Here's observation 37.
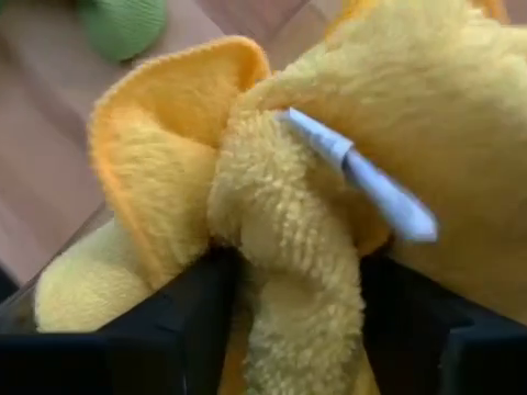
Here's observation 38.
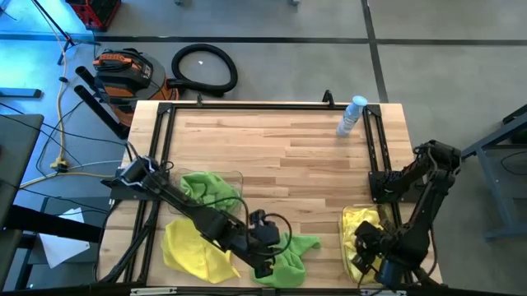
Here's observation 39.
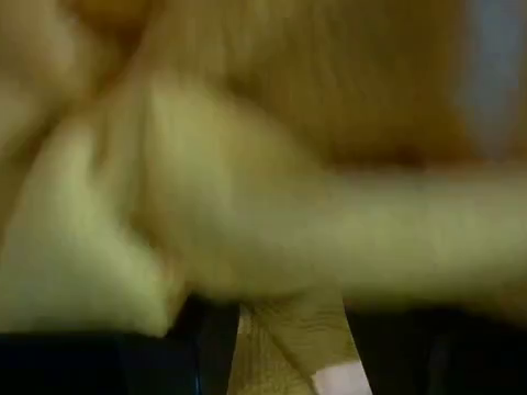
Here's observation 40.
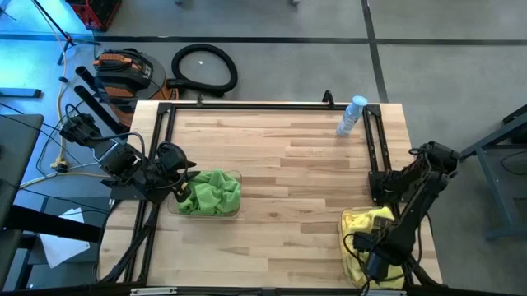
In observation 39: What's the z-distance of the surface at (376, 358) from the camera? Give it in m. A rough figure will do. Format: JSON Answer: {"estimate_m": 0.08}
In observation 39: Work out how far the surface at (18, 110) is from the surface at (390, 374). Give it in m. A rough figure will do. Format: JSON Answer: {"estimate_m": 0.10}
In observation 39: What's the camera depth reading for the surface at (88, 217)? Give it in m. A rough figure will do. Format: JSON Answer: {"estimate_m": 0.06}
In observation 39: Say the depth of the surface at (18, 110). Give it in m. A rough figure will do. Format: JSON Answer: {"estimate_m": 0.08}
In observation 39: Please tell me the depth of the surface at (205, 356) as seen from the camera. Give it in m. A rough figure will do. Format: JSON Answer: {"estimate_m": 0.06}
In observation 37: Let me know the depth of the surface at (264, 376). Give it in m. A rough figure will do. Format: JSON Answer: {"estimate_m": 0.08}
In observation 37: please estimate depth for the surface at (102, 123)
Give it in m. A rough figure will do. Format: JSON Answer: {"estimate_m": 0.09}
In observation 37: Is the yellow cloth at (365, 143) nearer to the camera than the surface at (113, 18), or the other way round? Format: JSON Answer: {"estimate": "yellow cloth at (365, 143)"}
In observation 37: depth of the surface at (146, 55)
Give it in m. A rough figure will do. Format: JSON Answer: {"estimate_m": 0.19}
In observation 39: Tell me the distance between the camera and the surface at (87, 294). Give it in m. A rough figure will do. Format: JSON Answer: {"estimate_m": 0.06}
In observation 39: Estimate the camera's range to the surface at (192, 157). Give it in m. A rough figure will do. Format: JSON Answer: {"estimate_m": 0.07}
